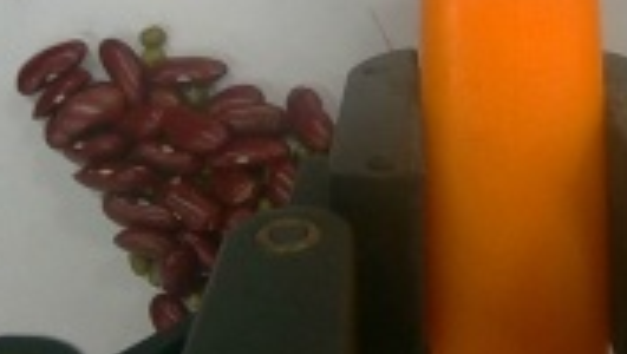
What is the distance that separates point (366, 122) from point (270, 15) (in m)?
0.09

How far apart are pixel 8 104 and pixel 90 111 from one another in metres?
0.02

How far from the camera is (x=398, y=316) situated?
77mm

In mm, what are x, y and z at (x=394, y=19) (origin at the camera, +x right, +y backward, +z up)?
(18, -165, 34)

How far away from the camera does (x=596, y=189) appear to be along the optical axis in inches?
3.19

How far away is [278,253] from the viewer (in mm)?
72

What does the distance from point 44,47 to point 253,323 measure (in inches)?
5.19

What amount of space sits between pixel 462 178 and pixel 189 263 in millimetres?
97

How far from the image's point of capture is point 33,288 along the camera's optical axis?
0.17 metres

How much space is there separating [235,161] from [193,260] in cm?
2.2

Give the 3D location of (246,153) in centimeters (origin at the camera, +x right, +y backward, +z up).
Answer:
(-1.3, -16.4, 0.5)

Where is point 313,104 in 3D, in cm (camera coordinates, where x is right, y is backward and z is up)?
(0.1, -16.5, 1.6)

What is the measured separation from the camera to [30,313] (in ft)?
0.57

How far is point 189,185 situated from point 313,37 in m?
0.04

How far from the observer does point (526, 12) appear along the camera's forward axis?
7.0cm

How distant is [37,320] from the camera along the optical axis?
174 mm

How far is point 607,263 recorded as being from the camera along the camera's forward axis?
82mm

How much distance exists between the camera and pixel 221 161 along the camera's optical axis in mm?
165
